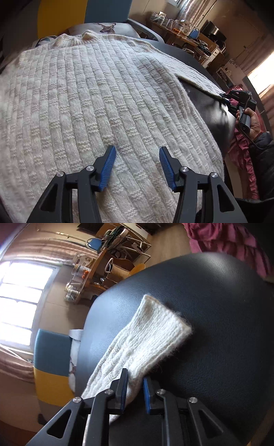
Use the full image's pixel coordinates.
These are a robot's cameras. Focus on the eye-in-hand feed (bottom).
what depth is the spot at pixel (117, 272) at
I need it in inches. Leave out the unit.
30.9

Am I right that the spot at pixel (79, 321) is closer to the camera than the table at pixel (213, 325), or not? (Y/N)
N

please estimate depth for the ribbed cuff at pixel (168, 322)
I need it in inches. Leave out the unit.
4.4

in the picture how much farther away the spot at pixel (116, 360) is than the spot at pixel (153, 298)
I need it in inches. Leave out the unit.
1.1

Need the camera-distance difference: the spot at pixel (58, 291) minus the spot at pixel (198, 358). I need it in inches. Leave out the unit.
32.1

